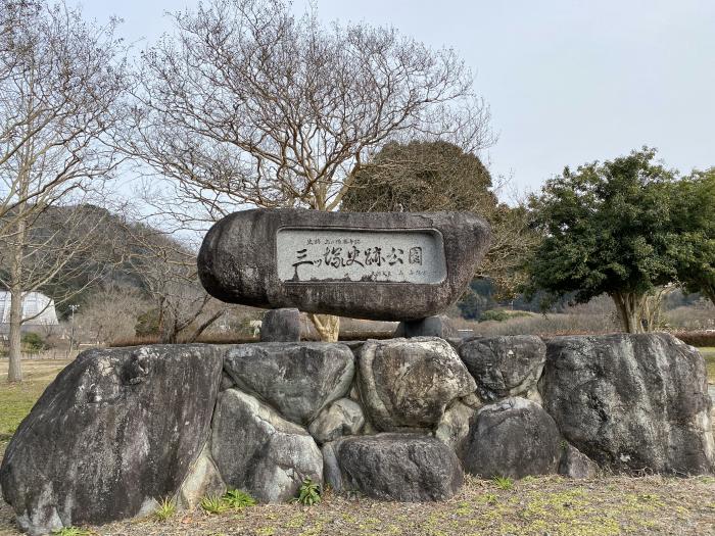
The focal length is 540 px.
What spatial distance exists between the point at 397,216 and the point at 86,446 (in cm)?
307

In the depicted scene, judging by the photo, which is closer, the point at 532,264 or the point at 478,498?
the point at 478,498

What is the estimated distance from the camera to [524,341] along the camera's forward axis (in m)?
4.33

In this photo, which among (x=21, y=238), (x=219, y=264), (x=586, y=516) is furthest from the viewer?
(x=21, y=238)

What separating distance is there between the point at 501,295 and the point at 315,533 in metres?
15.1

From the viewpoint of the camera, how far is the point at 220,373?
3850 millimetres

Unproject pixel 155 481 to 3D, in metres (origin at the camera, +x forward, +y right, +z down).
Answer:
(3.42, -1.29, 1.36)

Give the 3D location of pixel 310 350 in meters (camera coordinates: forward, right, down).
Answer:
(3.93, -0.35, 0.61)

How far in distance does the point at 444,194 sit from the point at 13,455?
1195 centimetres

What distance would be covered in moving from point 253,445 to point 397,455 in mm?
997

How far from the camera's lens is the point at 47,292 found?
22.8 m

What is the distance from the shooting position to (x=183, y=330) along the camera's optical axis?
16.4 metres

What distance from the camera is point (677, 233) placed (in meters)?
14.4

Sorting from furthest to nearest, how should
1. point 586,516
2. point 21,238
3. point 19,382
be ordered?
point 19,382
point 21,238
point 586,516

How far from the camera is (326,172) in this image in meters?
12.3

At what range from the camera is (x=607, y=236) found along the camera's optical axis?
1392 cm

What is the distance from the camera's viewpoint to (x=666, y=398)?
165 inches

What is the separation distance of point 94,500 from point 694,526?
3.56 m

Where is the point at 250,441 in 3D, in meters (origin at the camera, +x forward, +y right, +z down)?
(3.72, -0.74, 1.21)

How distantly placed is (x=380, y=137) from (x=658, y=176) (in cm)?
827

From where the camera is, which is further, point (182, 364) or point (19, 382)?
point (19, 382)

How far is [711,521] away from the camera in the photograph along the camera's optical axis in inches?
127

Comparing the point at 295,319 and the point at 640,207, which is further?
the point at 640,207
